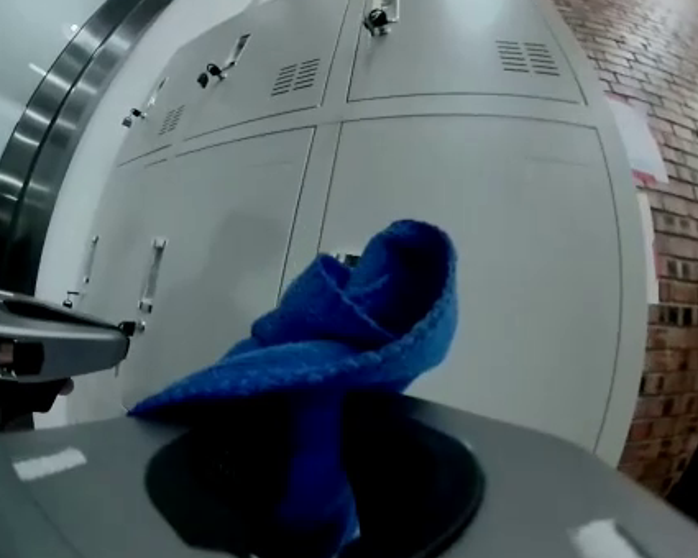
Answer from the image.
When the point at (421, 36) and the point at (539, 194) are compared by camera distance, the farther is the point at (421, 36).
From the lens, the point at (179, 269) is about 27.6cm away.
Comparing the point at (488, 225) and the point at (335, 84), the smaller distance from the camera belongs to the point at (488, 225).
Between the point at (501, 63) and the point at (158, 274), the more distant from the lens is the point at (158, 274).
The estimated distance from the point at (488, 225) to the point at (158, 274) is 39.2cm.
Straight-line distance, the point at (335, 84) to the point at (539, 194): 25.5cm.
